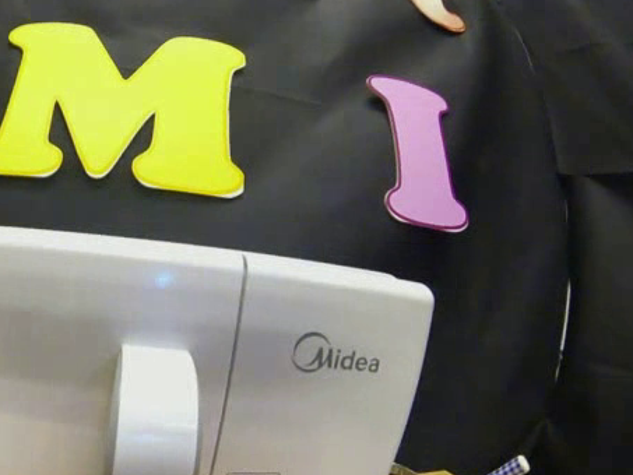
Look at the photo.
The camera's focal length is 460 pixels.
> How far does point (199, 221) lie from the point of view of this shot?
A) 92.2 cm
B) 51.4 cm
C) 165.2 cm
B) 51.4 cm
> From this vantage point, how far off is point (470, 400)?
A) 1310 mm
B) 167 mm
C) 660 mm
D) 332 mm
C) 660 mm
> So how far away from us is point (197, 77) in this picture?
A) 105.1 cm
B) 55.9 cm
B) 55.9 cm
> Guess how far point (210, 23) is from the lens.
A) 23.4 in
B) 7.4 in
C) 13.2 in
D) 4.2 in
A) 23.4 in
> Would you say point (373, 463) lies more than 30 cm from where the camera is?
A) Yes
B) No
B) No
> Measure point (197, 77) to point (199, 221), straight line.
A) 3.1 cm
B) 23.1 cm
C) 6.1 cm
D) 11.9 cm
B) 23.1 cm
